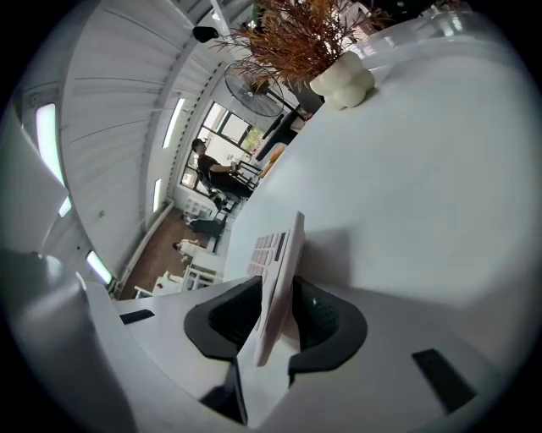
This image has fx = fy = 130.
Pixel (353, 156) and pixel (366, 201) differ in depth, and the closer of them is pixel (366, 201).
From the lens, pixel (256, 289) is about 9.2cm away.
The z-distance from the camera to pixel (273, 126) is 85.7cm.
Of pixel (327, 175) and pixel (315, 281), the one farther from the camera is pixel (327, 175).
